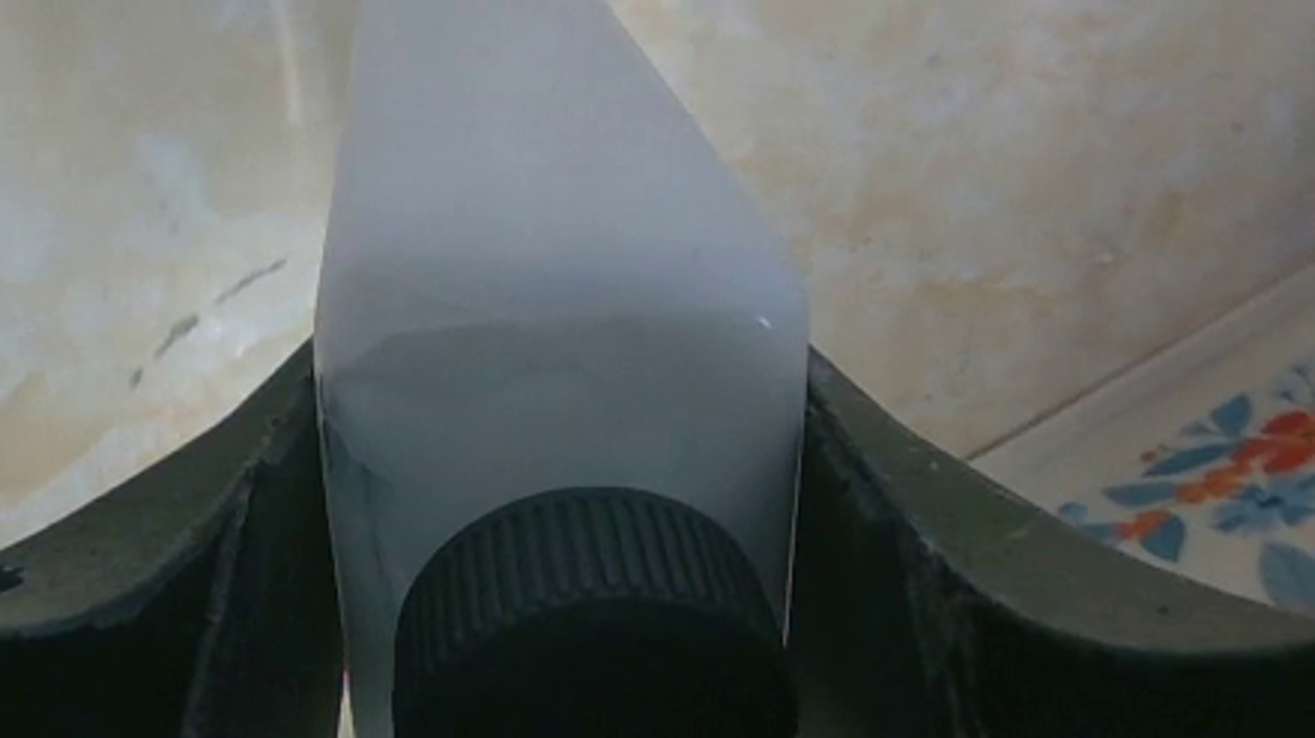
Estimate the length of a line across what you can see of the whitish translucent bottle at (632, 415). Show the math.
Physical size: about 4.8 cm
Edge pixels: (318, 415), (802, 415)
Size in the image = 802 - 318 = 484 px
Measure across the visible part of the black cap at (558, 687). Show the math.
Physical size: about 3.5 cm
Edge pixels: (393, 687), (793, 687)
Size in the image = 793 - 393 = 400 px
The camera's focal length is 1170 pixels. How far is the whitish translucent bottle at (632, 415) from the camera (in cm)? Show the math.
Distance from the camera = focal length * physical size / size in the image = 1170 * 4.8 / 484 = 11.6 cm
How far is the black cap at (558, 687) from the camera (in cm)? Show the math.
Distance from the camera = focal length * physical size / size in the image = 1170 * 3.5 / 400 = 10.2 cm
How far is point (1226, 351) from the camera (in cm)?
39.9
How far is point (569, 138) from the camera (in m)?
0.140
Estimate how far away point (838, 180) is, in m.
0.339
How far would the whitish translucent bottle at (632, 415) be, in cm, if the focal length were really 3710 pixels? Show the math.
Distance from the camera = focal length * physical size / size in the image = 3710 * 4.8 / 484 = 36.8 cm
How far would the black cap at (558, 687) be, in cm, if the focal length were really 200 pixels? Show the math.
Distance from the camera = focal length * physical size / size in the image = 200 * 3.5 / 400 = 1.8 cm
